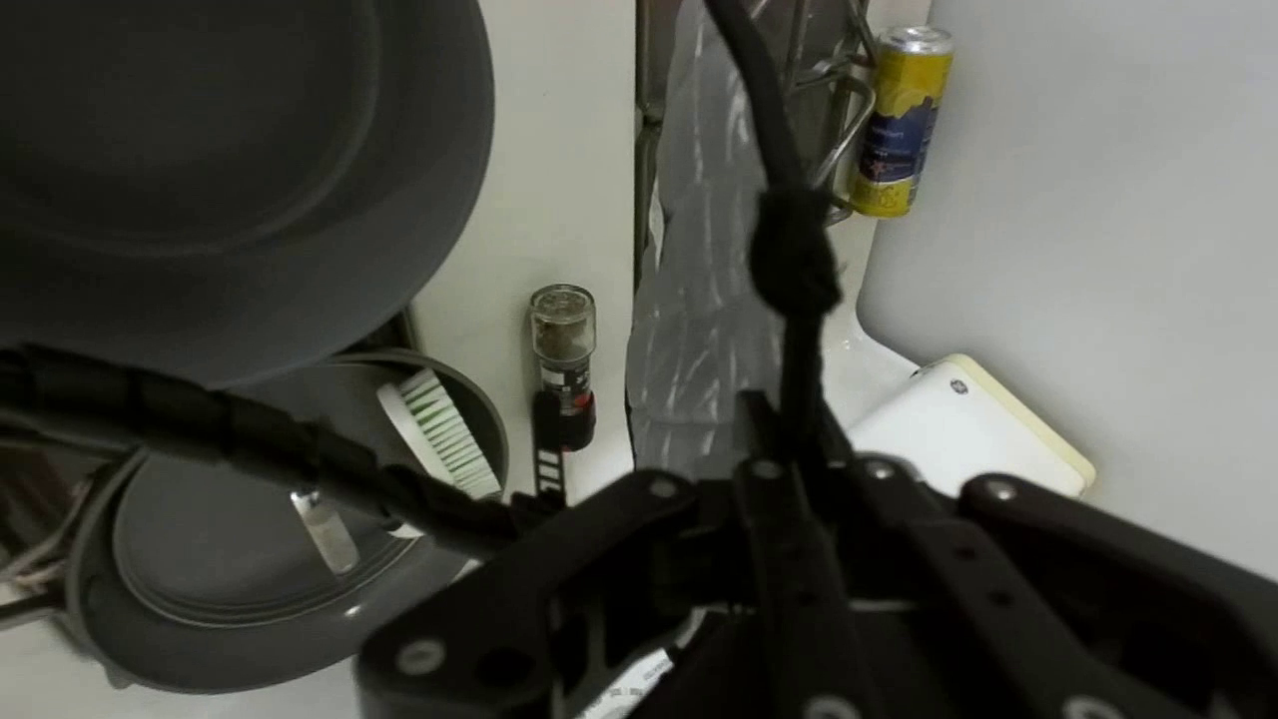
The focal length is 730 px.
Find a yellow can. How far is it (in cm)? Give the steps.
Location: (916, 53)
Edges: (871, 114), (932, 128)
Apparent span = √((932 - 871)² + (128 - 114)²) = 63 px
True span ≈ 5.0 cm
Depth = focal length · true span / apparent span = 730 · 5.0 / 63 = 57.9 cm
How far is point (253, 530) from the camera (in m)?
0.382
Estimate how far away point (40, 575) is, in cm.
34.7
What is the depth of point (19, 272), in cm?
23.7
